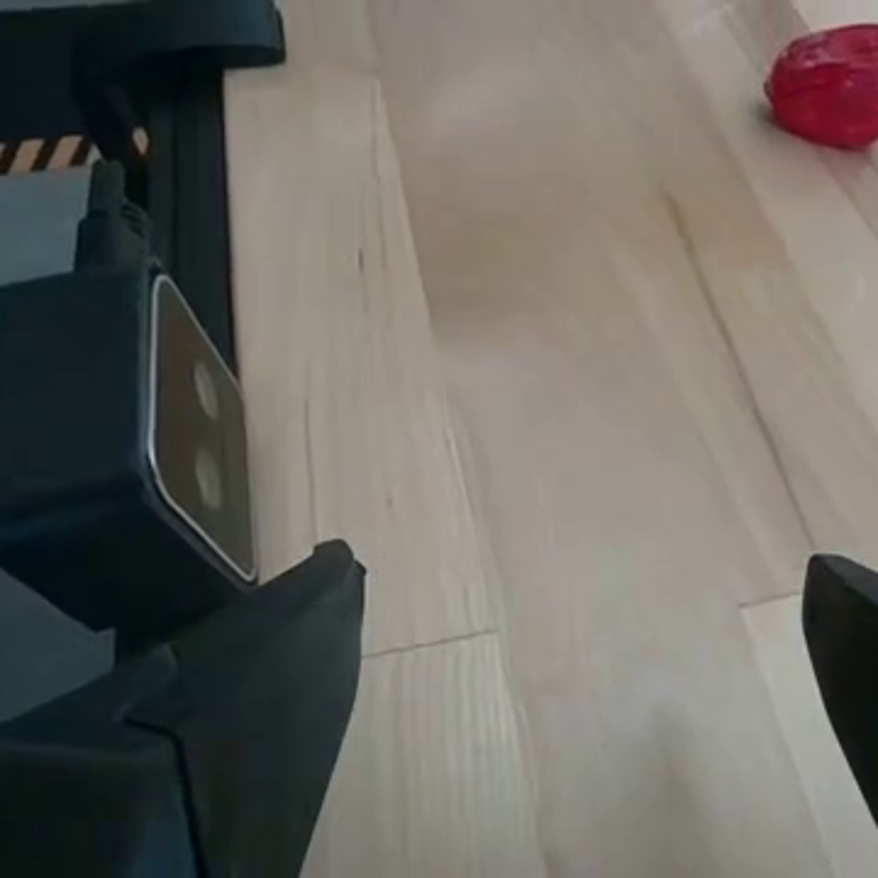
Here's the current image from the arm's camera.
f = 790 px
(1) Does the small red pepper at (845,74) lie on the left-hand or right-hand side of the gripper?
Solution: Right
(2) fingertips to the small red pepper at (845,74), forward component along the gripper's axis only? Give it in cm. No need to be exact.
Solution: 13 cm
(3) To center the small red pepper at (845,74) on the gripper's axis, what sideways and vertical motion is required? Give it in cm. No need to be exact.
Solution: Right by 7 cm / up by 7 cm
